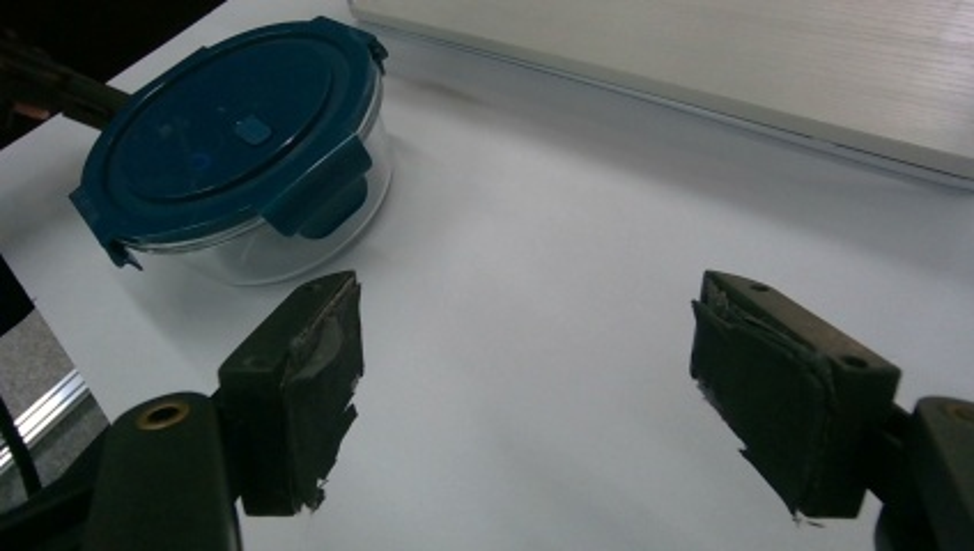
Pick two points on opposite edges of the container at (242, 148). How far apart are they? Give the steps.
Actual size ≈ 13.0 cm
Edge pixels: (226, 39), (232, 280)
Size in pixels = √((232 - 226)² + (280 - 39)²) = 241 px
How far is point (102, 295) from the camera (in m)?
0.28
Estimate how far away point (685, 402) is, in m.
0.18
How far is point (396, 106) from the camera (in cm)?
31.9
